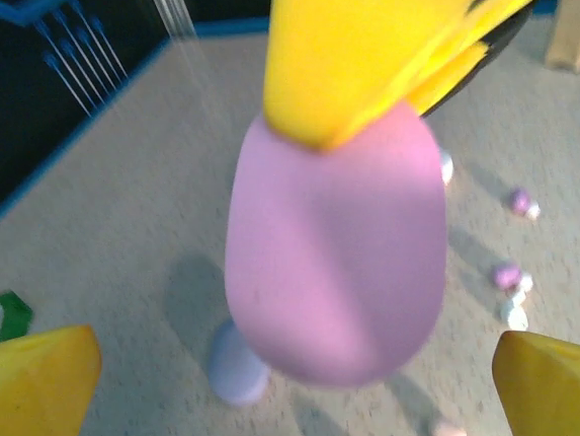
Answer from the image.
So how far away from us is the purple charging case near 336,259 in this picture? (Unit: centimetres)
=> 7.1 cm
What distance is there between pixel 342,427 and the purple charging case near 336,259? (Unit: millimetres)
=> 219 mm
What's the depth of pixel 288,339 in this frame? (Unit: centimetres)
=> 7.0 cm
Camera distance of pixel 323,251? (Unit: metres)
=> 0.071 m
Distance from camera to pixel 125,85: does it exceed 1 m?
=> no
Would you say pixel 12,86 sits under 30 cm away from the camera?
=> no
